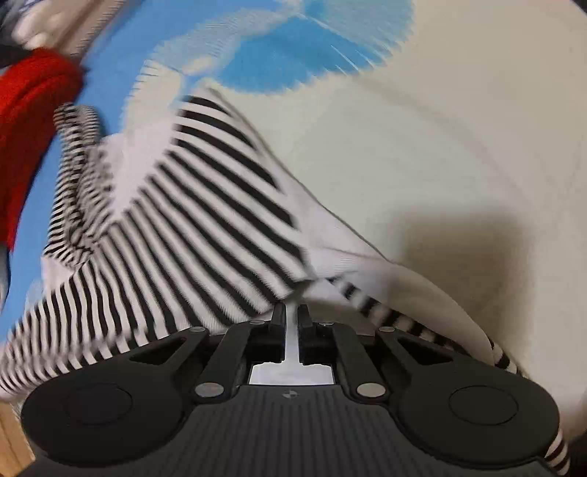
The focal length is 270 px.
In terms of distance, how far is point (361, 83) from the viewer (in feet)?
0.644

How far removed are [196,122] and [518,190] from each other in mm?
288

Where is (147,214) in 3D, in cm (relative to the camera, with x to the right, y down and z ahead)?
(-14.8, -3.3, 25.1)

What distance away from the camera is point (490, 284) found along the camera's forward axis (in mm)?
145

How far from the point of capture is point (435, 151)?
0.554 feet

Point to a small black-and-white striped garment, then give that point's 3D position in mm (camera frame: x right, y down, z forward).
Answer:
[190,228], at (-88, -16, 226)

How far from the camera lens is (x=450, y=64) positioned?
0.555ft

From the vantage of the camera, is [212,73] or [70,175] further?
[70,175]

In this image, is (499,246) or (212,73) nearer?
(499,246)

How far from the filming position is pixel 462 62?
0.165 m

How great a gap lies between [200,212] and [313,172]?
100mm

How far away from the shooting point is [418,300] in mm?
131

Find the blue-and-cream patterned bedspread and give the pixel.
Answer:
(421, 153)

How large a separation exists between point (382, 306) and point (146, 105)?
37.5 cm

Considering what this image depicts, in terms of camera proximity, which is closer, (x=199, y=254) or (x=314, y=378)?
(x=314, y=378)

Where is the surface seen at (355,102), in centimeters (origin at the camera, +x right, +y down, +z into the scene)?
(5.0, -11.6, 19.6)

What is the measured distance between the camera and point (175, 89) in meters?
0.284

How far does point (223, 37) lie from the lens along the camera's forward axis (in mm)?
270

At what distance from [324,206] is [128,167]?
0.815ft
